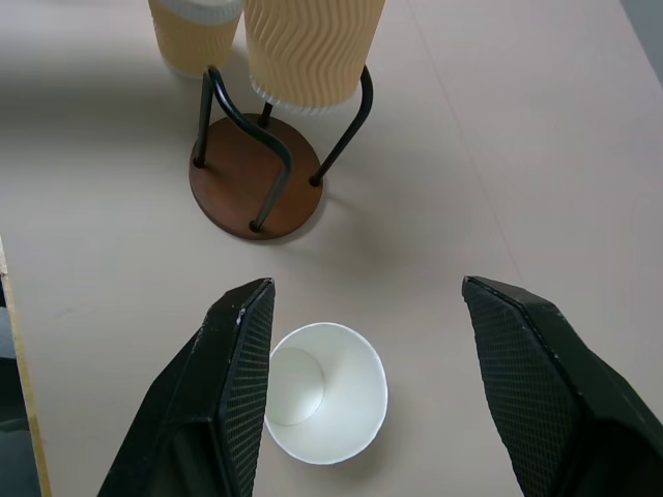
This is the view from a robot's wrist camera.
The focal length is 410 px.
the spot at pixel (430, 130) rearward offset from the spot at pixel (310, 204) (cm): 6.6
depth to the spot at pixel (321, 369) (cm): 29.4
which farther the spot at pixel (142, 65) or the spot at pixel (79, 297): spot at pixel (142, 65)
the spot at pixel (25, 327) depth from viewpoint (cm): 25.1
